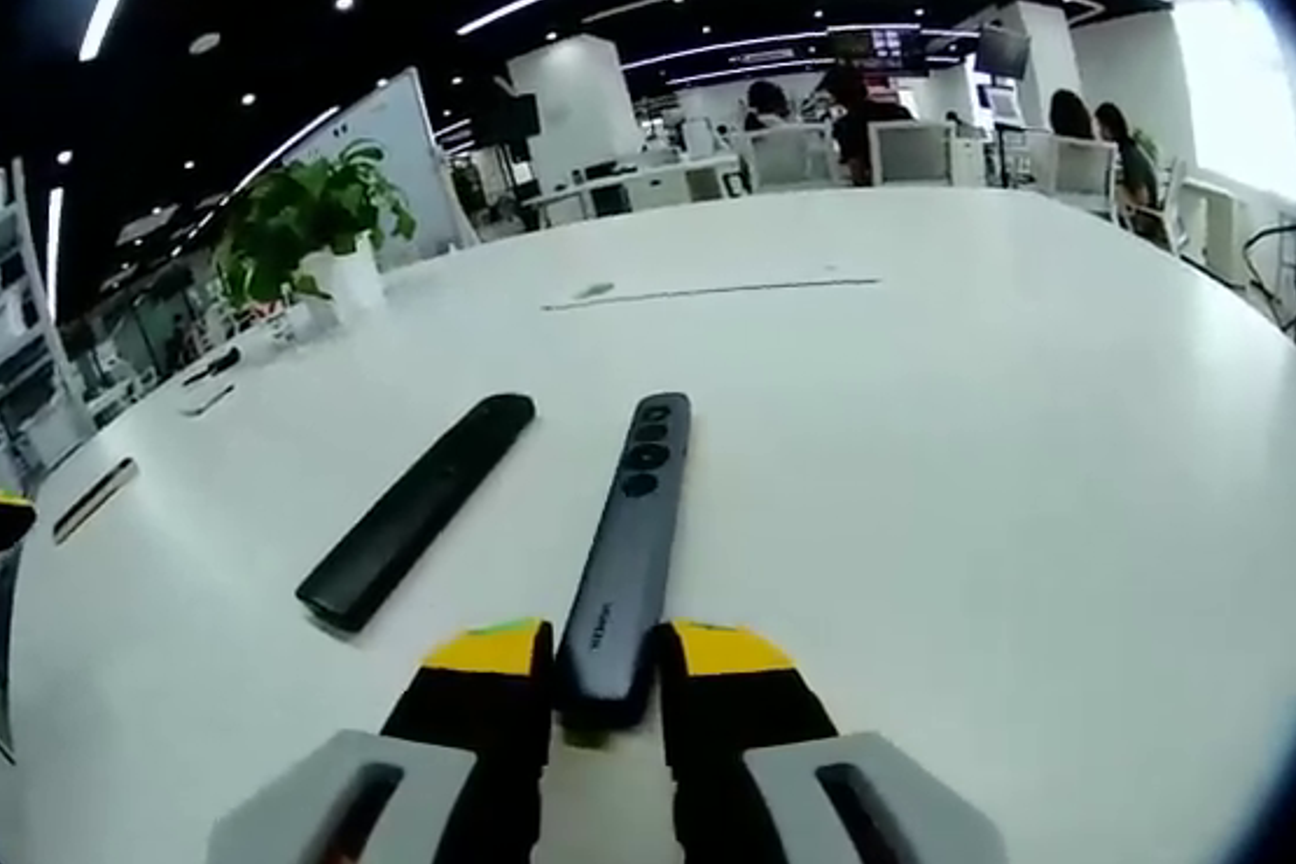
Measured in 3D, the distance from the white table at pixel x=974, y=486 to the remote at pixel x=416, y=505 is 212 millimetres.
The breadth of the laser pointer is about 23 millimetres.
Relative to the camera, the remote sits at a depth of 187 millimetres.
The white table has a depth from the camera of 132 millimetres.
